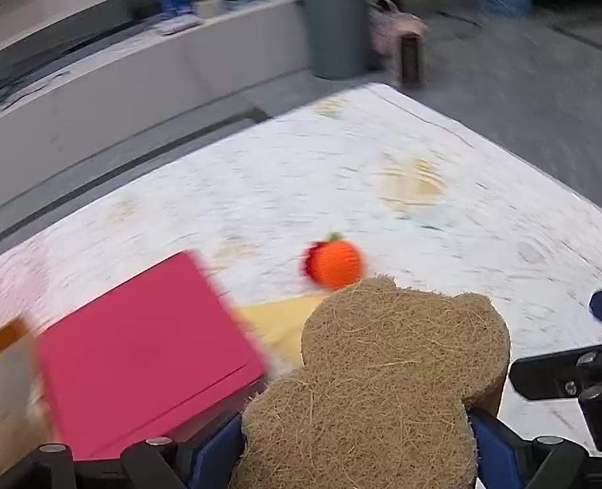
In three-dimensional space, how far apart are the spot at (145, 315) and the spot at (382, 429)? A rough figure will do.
185mm
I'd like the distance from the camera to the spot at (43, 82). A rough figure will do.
1538mm
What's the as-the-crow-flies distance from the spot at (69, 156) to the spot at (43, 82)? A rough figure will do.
302mm
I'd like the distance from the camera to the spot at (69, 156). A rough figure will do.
1601mm
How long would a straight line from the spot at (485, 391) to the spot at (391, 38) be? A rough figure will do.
1739mm
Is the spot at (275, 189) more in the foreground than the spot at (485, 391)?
No
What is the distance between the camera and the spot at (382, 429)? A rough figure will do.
118mm
